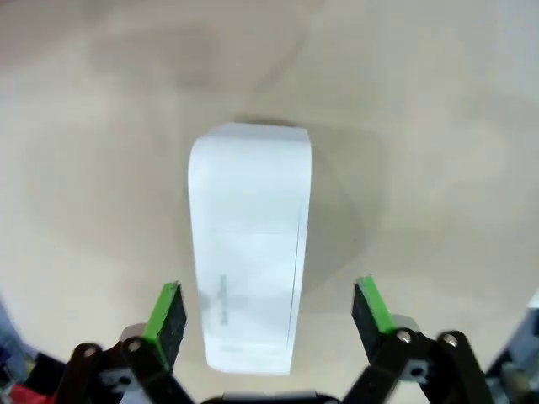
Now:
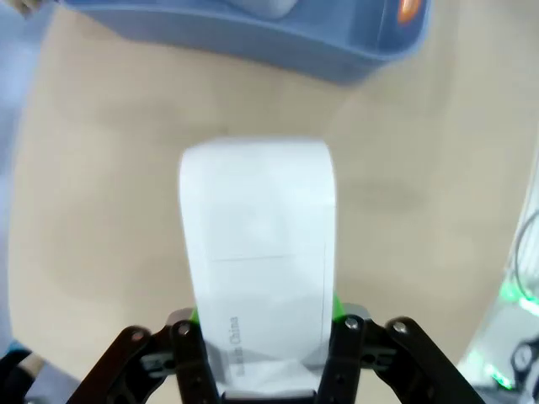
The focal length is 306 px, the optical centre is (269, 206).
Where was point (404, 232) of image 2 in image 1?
[465, 148]
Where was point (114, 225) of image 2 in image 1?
[68, 203]
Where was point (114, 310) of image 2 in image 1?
[101, 299]
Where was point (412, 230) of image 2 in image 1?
[475, 144]
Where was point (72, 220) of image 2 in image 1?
[26, 208]
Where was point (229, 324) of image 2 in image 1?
moved
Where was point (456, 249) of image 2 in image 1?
[530, 168]
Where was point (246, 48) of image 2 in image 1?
out of view
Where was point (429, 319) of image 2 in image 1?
[496, 262]
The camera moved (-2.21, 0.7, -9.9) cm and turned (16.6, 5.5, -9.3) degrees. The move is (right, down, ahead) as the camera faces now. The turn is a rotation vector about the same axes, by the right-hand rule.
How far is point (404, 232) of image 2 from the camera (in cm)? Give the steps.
Match in image 1: (465, 148)
Lens distortion: too large to triangulate
Estimated depth ≈ 27.8 cm
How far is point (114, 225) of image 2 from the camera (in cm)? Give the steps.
Match in image 1: (68, 203)
Lens distortion: too large to triangulate
Estimated depth ≈ 28.4 cm
